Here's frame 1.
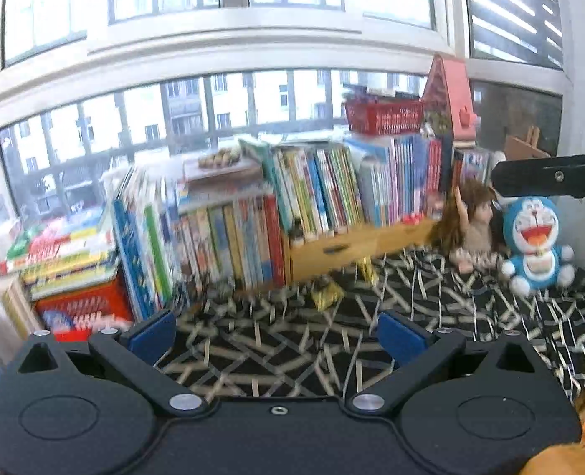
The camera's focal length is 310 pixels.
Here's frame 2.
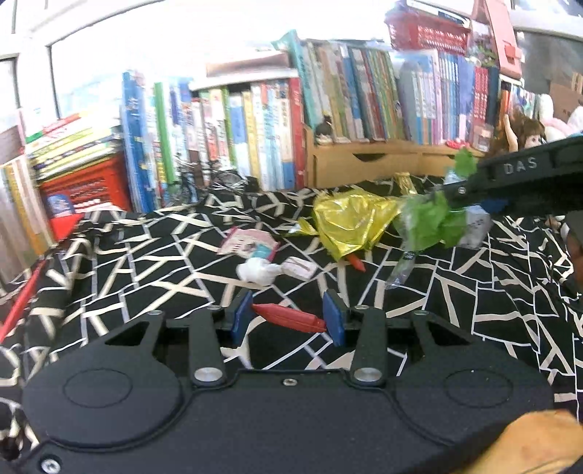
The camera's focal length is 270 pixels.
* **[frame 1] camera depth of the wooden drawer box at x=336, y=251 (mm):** 751
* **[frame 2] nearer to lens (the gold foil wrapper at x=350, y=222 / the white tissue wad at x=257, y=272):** white tissue wad
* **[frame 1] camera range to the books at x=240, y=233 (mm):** 687
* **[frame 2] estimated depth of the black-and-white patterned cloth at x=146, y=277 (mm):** 344
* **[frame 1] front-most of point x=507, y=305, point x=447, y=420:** point x=447, y=420
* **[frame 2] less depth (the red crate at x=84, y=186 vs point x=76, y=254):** point x=76, y=254
